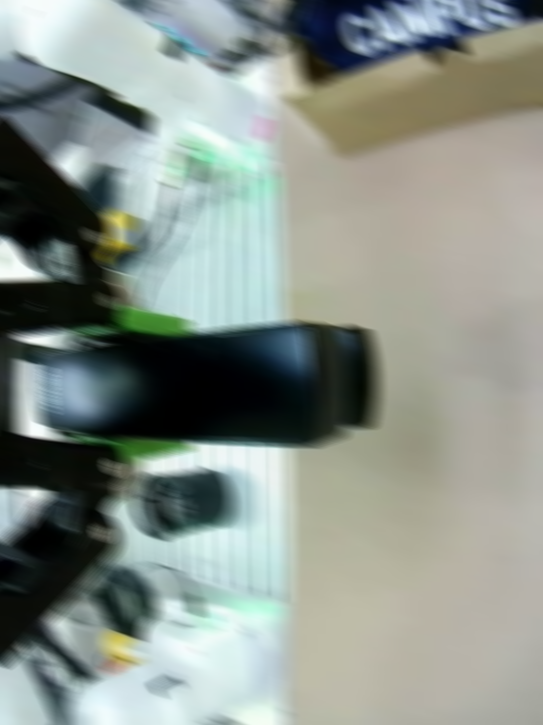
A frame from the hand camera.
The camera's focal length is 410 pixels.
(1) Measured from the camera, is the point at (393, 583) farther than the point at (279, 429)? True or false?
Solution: True.
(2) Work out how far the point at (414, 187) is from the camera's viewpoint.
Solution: 11 in.
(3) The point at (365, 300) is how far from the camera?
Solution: 12 in.
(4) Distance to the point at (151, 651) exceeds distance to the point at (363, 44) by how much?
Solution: 6 in.
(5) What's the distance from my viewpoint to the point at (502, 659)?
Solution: 8 in.
